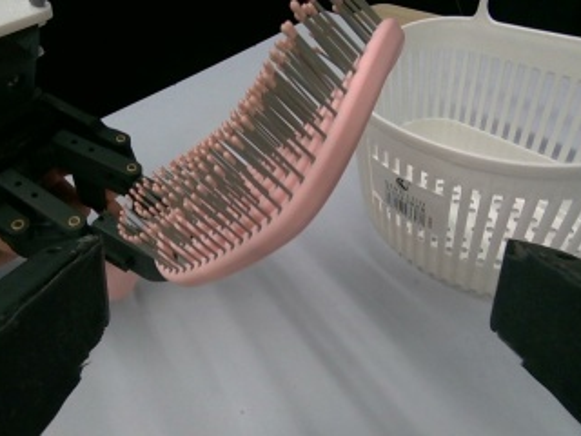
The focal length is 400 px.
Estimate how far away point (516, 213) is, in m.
0.176
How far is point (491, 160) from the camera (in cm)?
15.4
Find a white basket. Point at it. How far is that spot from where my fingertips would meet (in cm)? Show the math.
Where the fingertips would meet: pixel (290, 240), depth ≈ 11.2 cm
White basket: pixel (496, 93), depth ≈ 24.4 cm
Forward = object depth - fingertip depth = 24.4 - 11.2 = 13.2 cm
Right of the fingertips ≈ 13.9 cm
Down from the fingertips ≈ -8.4 cm
Straight-line distance = sqrt(forward^2 + right^2 + down^2) = sqrt(13.2^2 + 13.9^2 + (-8.4)^2) = 20.9 cm
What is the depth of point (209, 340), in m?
0.245
